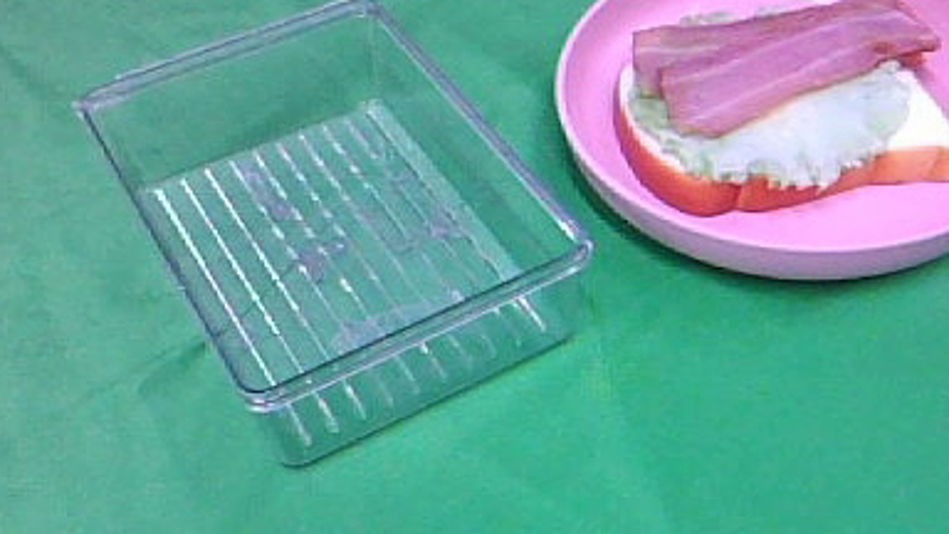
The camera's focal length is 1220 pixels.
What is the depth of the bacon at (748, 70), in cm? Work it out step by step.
True span: about 13.3 cm
Edges: (642, 88), (937, 41)
Span in the image = sqrt((937 - 642)^2 + (88 - 41)^2) = 299 px
Distance from the camera = focal length * true span / span in the image = 1220 * 13.3 / 299 = 54.3 cm
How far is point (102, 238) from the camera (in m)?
0.514
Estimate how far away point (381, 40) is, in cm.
53.9
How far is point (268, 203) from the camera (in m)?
0.524
